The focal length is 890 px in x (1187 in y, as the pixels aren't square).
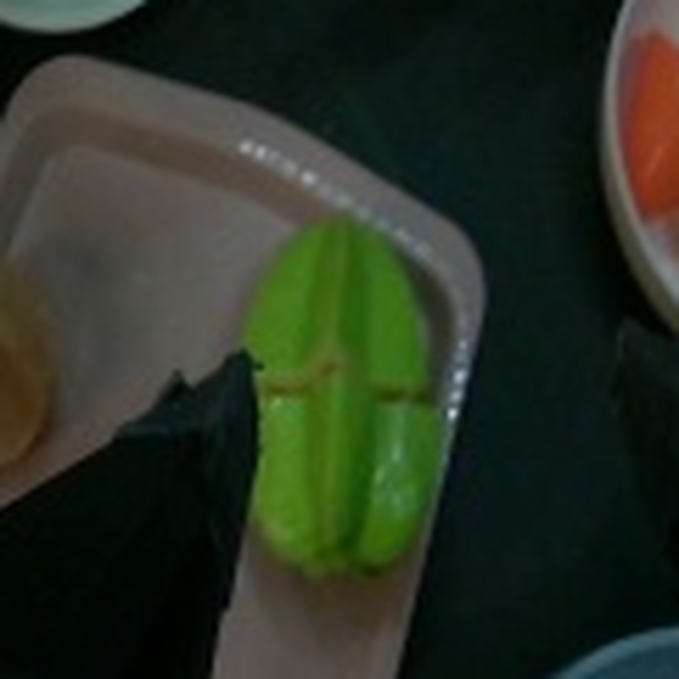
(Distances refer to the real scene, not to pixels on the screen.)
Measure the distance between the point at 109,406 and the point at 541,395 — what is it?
0.427ft

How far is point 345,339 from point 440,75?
0.282 ft

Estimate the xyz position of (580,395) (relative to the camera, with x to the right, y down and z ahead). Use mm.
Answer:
(72, 12, 260)

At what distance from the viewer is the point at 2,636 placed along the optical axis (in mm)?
78

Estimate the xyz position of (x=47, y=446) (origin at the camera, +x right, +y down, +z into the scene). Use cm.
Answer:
(-8.7, 2.4, 27.1)

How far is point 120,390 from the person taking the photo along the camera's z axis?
0.273m

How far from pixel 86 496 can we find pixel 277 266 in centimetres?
16.1

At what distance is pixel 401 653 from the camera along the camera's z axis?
243 mm

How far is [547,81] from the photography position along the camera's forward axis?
28.2 cm

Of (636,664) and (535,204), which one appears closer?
(636,664)

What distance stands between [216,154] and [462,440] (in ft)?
0.334

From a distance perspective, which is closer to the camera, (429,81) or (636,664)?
(636,664)

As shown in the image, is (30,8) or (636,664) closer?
(636,664)

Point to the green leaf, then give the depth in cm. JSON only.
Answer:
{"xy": [350, 395], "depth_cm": 23.4}

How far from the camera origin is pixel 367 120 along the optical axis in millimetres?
282

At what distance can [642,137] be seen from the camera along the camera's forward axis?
0.800 feet

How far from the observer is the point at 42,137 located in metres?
0.286

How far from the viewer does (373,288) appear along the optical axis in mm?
250
